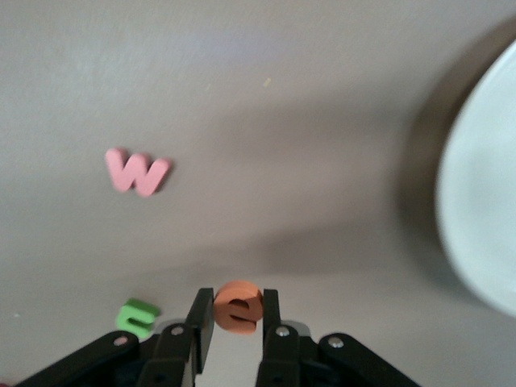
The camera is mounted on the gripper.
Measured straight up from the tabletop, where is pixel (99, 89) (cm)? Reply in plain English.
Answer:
It's 0.0cm up.
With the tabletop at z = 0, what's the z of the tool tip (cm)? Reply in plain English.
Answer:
The drop is 4.9cm.
